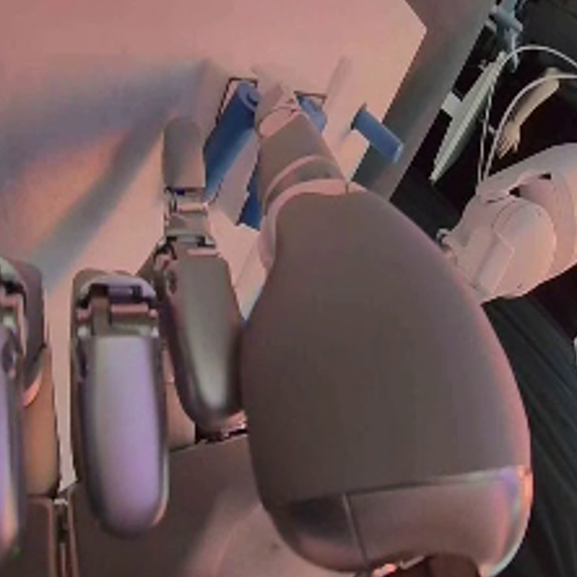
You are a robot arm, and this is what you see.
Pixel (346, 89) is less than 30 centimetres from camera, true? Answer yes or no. yes
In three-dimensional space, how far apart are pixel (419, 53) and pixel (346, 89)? about 0.172 metres
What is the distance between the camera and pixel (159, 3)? about 0.092 metres
